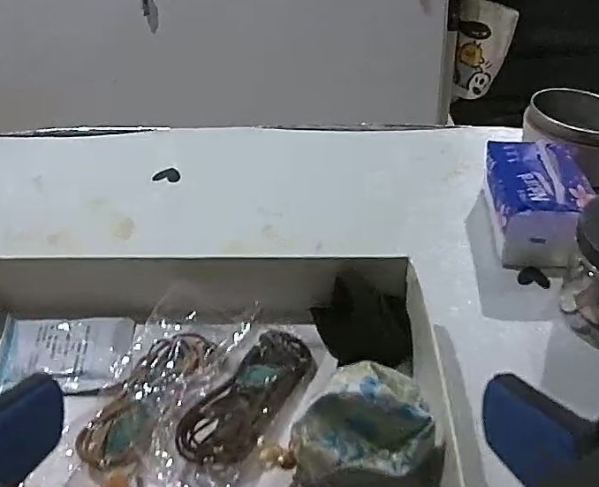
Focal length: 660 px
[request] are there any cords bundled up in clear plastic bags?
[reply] yes, there are
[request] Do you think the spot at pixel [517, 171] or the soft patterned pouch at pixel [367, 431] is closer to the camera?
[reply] the soft patterned pouch at pixel [367, 431]
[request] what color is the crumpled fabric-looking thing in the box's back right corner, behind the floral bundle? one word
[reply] black
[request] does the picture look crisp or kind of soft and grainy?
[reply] kind of soft and grainy
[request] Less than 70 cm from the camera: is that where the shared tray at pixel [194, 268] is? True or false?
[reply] true
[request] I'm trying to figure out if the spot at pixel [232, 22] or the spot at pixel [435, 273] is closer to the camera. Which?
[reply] the spot at pixel [435, 273]
